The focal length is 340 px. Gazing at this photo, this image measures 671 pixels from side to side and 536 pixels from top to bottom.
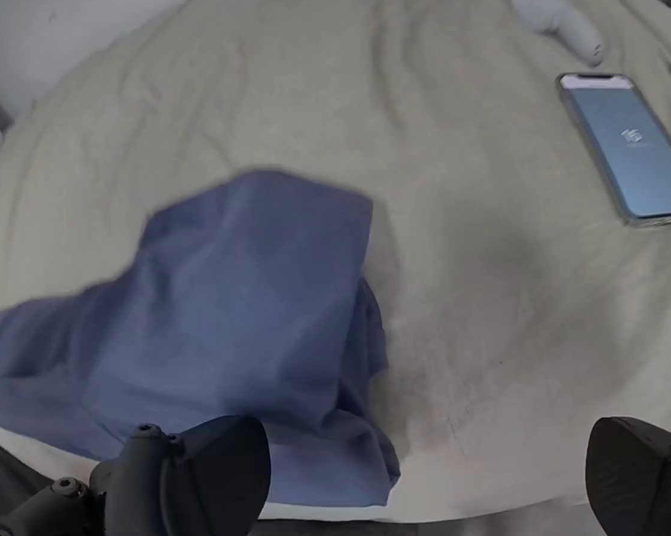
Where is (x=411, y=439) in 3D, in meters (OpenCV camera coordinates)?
(0.032, 0.082, 0.146)

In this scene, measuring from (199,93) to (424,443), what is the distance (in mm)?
387

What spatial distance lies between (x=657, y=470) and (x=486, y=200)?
0.529 feet

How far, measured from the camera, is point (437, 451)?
0.460ft

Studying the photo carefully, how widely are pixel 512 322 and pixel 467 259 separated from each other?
0.136 feet

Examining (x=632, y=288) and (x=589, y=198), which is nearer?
(x=632, y=288)

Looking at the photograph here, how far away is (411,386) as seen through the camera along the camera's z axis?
0.154 meters

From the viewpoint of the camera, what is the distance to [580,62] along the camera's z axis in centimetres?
20.4

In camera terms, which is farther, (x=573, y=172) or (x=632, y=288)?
(x=573, y=172)

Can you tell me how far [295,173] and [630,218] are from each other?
0.719 ft

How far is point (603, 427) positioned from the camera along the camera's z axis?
88mm

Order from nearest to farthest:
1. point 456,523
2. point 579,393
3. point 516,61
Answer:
point 579,393 < point 456,523 < point 516,61

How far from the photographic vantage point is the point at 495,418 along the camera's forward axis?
0.135 m

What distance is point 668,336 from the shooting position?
11.3 centimetres

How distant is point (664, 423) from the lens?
10.2 centimetres

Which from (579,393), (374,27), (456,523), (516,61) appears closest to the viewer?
(579,393)

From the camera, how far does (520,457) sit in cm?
12.5

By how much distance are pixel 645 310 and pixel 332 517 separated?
0.205m

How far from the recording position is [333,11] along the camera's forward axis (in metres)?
0.341

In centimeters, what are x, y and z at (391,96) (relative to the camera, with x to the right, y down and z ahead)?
(3.8, -13.2, 23.9)

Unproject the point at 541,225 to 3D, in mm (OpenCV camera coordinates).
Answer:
(113, -24, 162)

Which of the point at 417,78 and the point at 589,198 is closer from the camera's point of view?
the point at 589,198

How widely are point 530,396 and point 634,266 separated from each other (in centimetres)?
9.5
